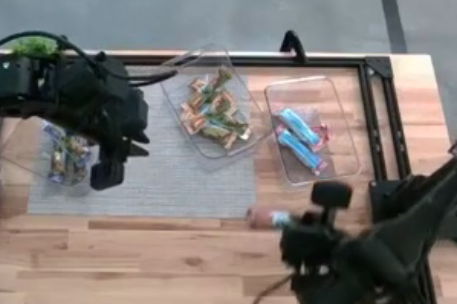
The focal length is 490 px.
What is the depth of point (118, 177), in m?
0.680
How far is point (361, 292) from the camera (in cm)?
63.3
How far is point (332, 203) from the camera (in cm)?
74.9
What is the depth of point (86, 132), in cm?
68.8
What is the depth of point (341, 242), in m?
0.709
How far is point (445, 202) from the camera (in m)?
0.612
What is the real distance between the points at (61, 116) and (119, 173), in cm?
11.3
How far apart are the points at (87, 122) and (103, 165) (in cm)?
6.6
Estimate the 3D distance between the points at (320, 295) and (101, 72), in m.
0.414
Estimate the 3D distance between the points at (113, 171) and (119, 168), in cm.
1.1
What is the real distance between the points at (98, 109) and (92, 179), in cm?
10.1
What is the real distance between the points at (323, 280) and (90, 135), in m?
0.383
